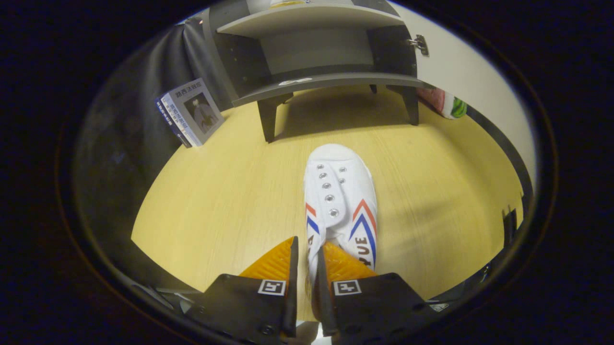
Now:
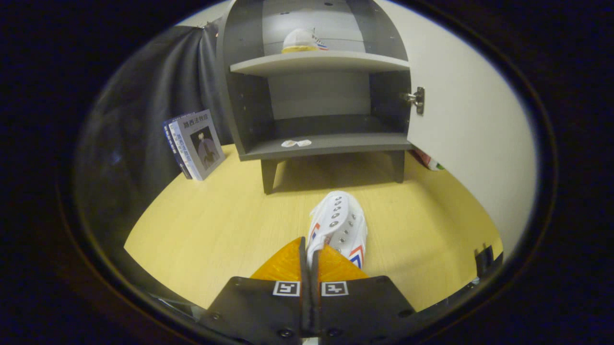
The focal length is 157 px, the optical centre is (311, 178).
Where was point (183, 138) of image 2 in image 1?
[176, 107]
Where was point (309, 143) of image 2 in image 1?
[309, 79]
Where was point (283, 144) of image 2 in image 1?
[280, 84]
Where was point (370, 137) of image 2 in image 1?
[376, 73]
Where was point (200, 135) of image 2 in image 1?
[195, 101]
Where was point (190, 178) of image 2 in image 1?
[189, 146]
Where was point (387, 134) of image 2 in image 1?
[395, 74]
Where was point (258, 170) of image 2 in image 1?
[258, 120]
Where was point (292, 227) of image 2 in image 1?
[298, 173]
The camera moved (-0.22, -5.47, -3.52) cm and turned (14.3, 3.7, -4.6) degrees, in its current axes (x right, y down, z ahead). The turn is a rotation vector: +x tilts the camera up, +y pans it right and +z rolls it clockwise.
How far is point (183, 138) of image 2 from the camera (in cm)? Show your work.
Same point in image 1: (176, 107)
Lens distortion: too large to triangulate
Estimated depth: about 32.4 cm
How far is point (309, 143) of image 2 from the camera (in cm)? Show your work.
Same point in image 1: (309, 79)
Lens distortion: too large to triangulate
Estimated depth: about 28.6 cm
